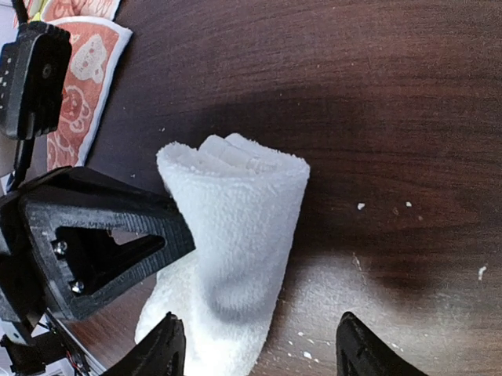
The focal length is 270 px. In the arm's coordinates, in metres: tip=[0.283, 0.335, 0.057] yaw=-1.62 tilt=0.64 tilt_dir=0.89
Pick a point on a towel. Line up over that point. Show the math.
Towel: at (98, 39)
Where the gripper would land: (301, 288)
Gap right in the image ≈ -0.189 m
Gap up in the image ≈ 0.195 m
Image right, in the arm's axes = (cos(yaw), sin(yaw)) = (cos(-1.62), sin(-1.62)) = (-0.049, -0.999)
Image up, in the arm's axes = (-sin(yaw), cos(yaw)) = (0.999, -0.049)
Move = gap right · image right + gap up · image up = -0.189 · (-0.049, -0.999) + 0.195 · (0.999, -0.049) = (0.204, 0.179) m
New position = tip + move = (0.283, 0.335) + (0.204, 0.179) = (0.487, 0.514) m
Length of the move = √(0.204² + 0.179²) = 0.271 m
Lined up already (within 0.02 m)? 0.271 ≥ 0.02, so no
